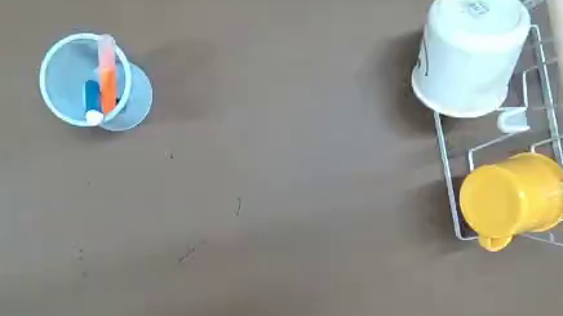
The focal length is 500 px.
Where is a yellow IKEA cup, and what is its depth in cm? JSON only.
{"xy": [511, 196], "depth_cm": 42.4}
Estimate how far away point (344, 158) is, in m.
0.581
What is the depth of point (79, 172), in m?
0.585
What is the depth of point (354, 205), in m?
0.583
